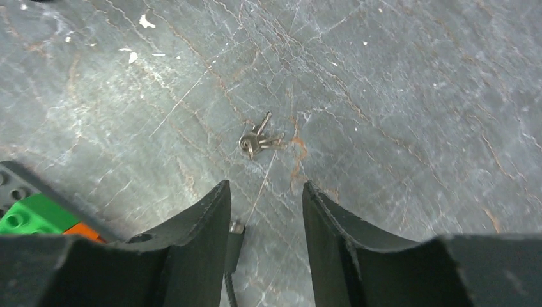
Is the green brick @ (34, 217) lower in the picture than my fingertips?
yes
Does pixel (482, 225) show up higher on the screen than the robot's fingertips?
no
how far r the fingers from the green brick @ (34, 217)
14.3 cm
